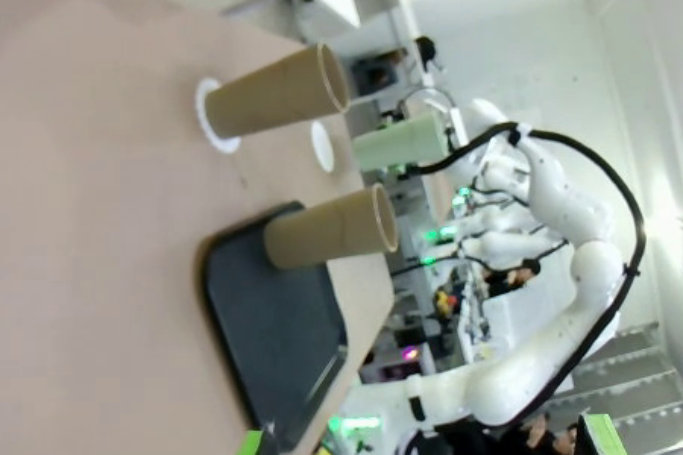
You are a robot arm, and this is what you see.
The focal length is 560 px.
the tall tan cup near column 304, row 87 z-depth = 590 millimetres
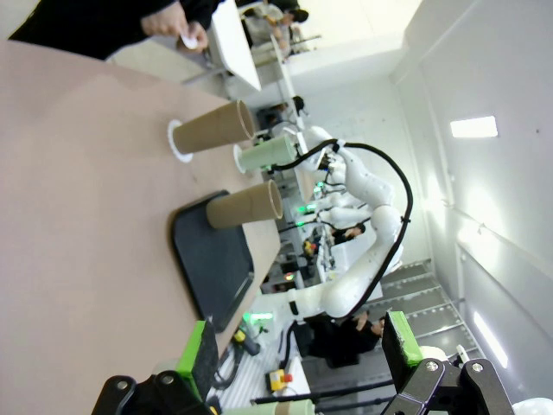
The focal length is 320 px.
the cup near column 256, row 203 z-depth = 663 millimetres
